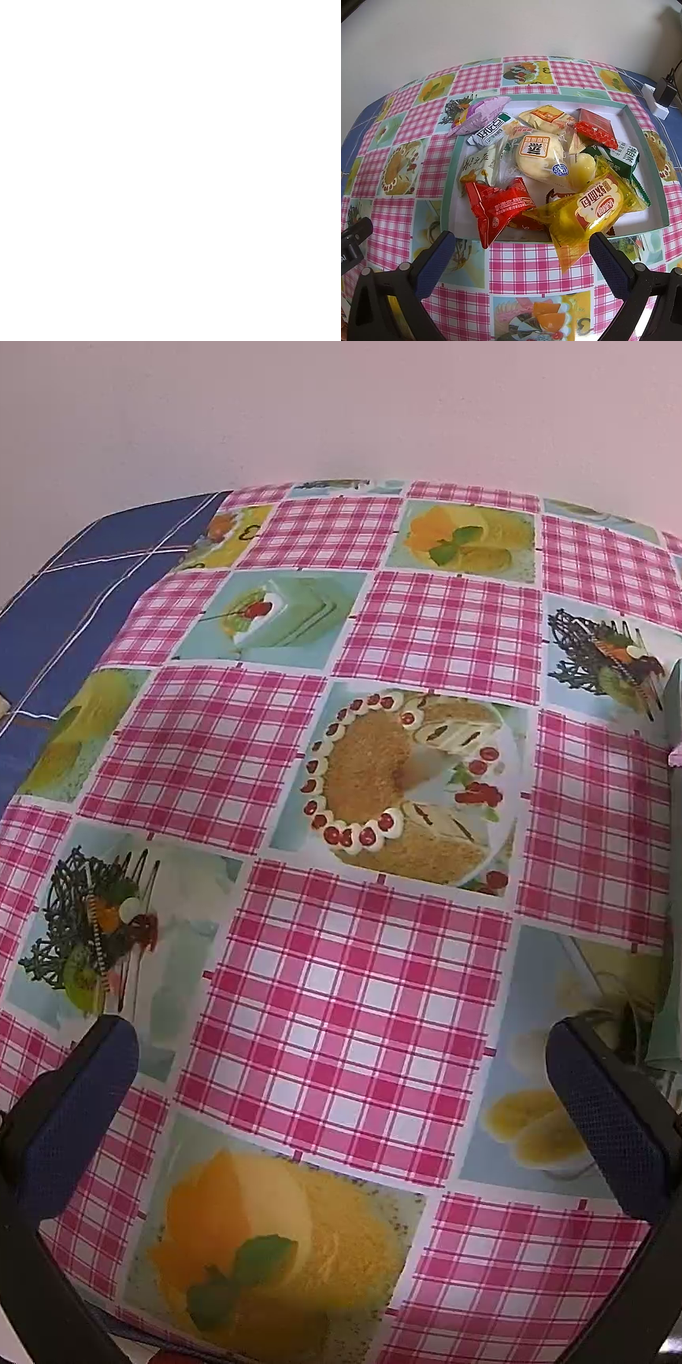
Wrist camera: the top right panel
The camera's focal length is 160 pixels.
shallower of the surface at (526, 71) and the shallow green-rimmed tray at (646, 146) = shallow green-rimmed tray at (646, 146)
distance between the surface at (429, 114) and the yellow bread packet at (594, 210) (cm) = 34
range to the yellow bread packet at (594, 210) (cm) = 11
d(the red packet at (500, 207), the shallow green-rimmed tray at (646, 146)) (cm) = 23
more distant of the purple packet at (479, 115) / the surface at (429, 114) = surface at (429, 114)
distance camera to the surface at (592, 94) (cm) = 28
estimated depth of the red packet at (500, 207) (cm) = 14
